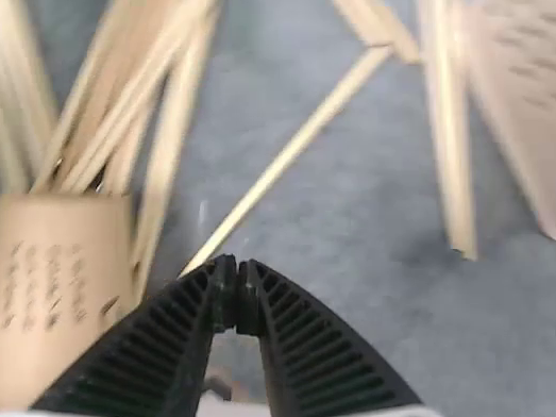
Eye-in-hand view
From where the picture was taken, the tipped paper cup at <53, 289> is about 19 centimetres away.
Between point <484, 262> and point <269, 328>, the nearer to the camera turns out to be point <269, 328>.
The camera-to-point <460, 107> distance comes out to 25 centimetres.
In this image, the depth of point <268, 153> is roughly 25 centimetres.
